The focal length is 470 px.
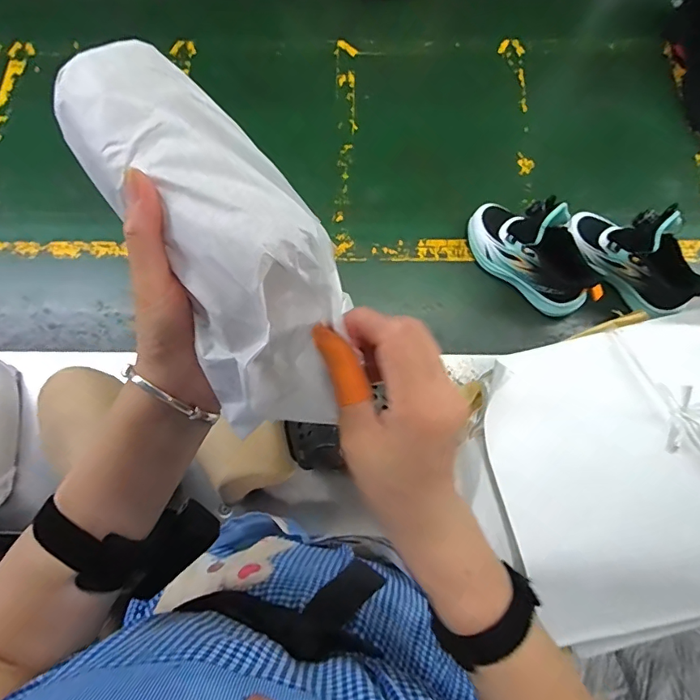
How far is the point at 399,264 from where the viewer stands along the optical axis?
716 mm

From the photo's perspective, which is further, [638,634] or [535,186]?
[535,186]

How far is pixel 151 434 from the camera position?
0.27 metres

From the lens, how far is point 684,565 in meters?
0.51

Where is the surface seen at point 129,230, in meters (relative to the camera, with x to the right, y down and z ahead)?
(-0.114, -0.061, 0.240)

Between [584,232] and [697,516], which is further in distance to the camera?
[584,232]

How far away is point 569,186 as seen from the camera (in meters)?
0.76

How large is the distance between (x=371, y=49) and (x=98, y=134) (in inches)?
29.60

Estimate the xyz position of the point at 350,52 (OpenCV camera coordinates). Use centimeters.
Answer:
(0.1, -53.8, 84.3)

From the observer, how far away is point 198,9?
2.821ft

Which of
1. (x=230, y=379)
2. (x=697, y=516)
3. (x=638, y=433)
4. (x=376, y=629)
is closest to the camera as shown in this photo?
(x=230, y=379)

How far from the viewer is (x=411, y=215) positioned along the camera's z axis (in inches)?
29.13

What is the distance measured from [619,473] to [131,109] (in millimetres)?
606

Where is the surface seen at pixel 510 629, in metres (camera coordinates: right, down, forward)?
(0.092, 0.160, 0.267)

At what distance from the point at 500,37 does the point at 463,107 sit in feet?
0.52

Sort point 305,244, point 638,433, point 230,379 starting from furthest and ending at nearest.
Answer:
point 638,433 → point 230,379 → point 305,244

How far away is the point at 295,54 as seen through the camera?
2.732 ft

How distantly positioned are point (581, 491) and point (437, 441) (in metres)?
0.44

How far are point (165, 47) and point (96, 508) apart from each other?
2.833 feet

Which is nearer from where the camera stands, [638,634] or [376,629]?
[376,629]

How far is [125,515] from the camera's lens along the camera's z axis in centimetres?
28.0

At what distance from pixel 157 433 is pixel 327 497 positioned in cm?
33.4

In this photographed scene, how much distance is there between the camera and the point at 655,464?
0.54 meters
